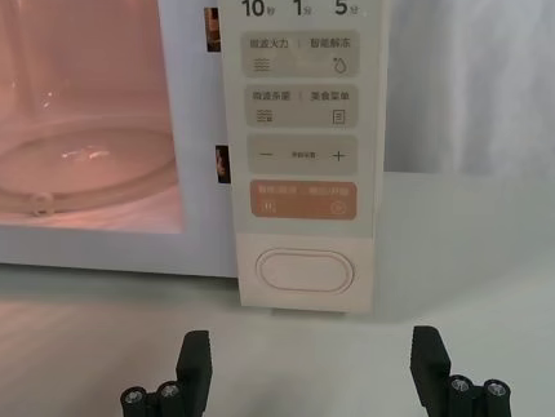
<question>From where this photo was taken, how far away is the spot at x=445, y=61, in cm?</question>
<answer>56 centimeters, roughly.</answer>
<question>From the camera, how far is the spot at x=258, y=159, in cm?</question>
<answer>Roughly 27 centimeters from the viewpoint.</answer>
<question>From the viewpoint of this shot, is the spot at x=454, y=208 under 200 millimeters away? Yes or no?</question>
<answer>no</answer>
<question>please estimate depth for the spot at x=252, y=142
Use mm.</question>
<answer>About 271 millimeters.</answer>
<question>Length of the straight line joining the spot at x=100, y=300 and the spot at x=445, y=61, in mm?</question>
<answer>My estimate is 438 millimeters.</answer>
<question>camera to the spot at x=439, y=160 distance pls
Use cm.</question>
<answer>Around 61 centimeters.</answer>
